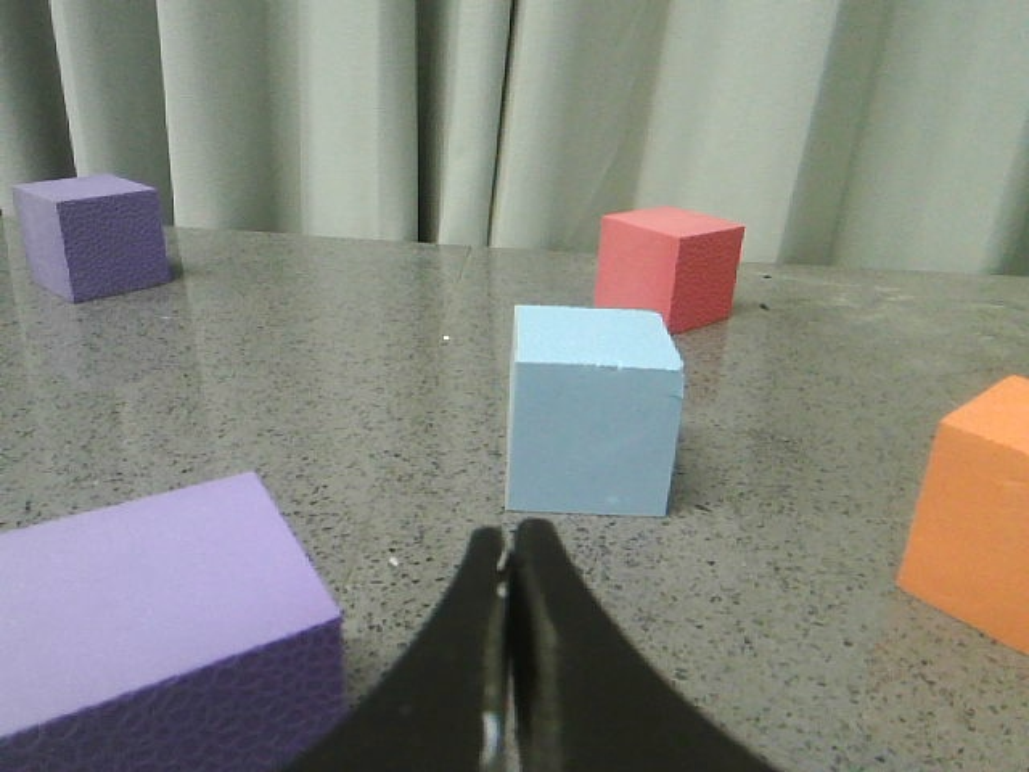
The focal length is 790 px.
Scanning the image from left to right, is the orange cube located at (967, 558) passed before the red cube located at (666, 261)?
no
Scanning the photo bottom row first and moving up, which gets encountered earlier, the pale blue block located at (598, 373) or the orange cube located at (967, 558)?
the orange cube
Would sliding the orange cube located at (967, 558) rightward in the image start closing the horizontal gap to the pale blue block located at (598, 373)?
no
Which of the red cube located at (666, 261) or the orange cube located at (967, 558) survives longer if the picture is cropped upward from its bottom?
the red cube
